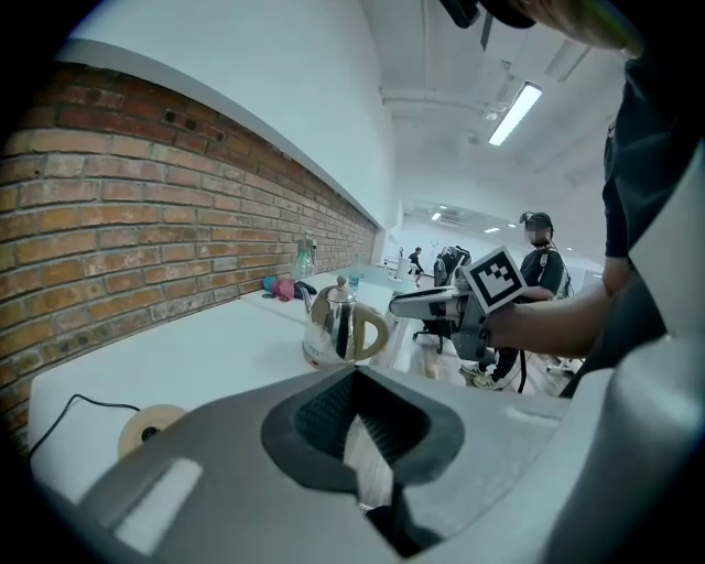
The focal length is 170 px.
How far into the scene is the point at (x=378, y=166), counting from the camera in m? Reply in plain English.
It's about 1.84 metres away.

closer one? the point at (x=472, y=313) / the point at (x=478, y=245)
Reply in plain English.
It's the point at (x=472, y=313).

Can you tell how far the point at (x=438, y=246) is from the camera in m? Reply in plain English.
It's 5.06 metres away.

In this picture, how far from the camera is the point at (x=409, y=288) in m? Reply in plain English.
The point at (x=409, y=288) sits about 1.43 metres away.

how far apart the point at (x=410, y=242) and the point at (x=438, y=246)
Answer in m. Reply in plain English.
It comes to 0.95 metres.

